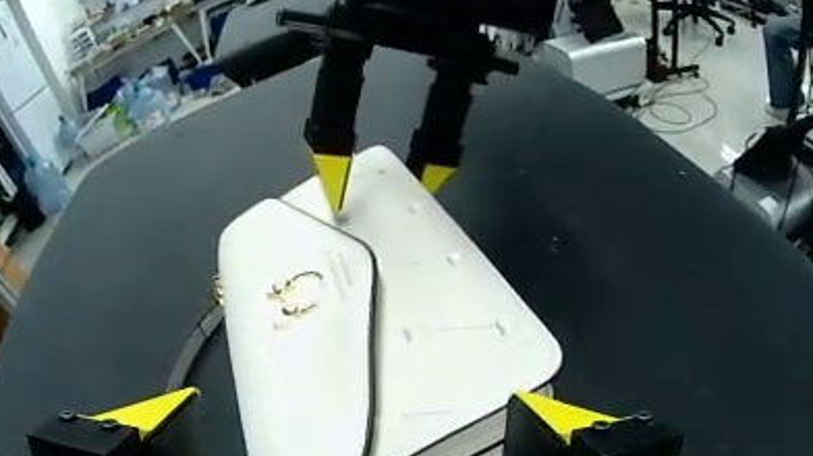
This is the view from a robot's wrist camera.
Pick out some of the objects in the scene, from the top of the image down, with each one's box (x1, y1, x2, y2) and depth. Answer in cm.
water bottle: [141, 64, 180, 112], 363.1 cm
water bottle: [127, 85, 170, 133], 341.4 cm
water bottle: [25, 160, 71, 218], 289.7 cm

